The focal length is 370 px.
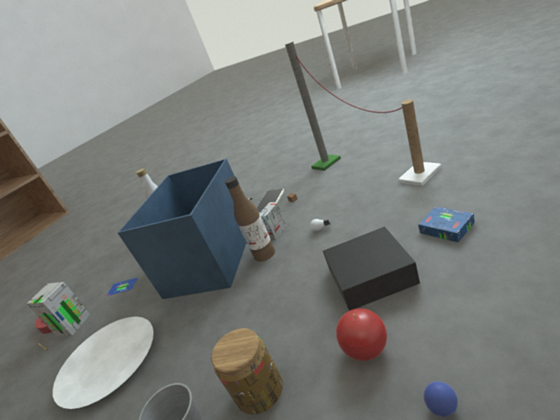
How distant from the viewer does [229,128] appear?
226.0 cm

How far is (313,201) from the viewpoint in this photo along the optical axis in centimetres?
112.2

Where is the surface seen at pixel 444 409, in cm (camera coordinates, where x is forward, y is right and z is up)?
(47.8, 21.4, -26.1)

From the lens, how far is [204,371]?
707mm

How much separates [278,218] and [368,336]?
0.502 meters

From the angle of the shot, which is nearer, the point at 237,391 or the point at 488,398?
the point at 488,398

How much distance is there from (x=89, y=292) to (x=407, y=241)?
0.938 meters

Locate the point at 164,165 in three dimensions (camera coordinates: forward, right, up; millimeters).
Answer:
(2050, -645, 249)

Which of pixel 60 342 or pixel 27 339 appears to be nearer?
pixel 60 342

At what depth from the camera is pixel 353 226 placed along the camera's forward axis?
0.944 m

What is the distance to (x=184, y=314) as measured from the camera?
874 mm

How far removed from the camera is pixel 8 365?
945mm

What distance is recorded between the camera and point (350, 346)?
1.894 feet

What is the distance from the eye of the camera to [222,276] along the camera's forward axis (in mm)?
884

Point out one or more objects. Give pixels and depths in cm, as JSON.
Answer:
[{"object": "jar", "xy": [247, 371], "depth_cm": 54.9}, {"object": "phone", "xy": [269, 197], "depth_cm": 123.2}, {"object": "ball", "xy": [440, 399], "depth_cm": 48.0}, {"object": "box", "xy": [273, 220], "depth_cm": 100.1}]

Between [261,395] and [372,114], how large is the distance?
1.325 m

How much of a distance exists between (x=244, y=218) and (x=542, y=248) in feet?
2.004

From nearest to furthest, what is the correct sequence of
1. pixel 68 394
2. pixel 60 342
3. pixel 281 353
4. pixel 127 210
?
pixel 281 353 → pixel 68 394 → pixel 60 342 → pixel 127 210
